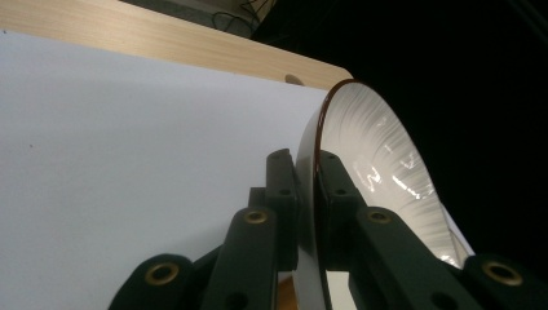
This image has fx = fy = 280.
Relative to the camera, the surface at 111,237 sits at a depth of 17.2 cm.
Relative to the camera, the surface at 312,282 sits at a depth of 7.9 cm.
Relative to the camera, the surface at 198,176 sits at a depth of 23.0 cm.
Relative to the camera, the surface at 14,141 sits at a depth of 16.6 cm.
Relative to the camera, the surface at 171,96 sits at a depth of 25.3 cm.
